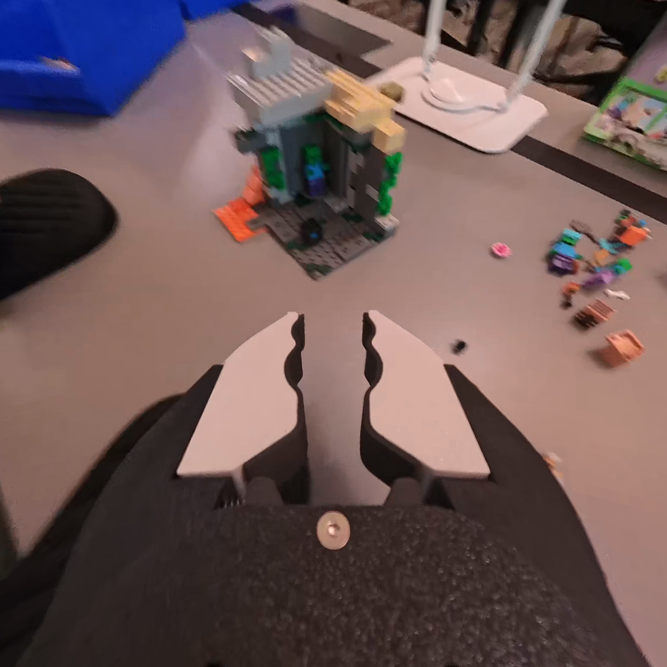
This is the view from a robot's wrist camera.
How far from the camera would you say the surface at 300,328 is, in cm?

12.4

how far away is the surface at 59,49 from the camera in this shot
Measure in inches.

17.7

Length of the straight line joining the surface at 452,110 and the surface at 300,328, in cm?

42.4

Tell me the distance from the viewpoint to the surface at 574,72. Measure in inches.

79.8

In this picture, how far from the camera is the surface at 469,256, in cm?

26.5

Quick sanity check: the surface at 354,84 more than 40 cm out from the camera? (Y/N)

N

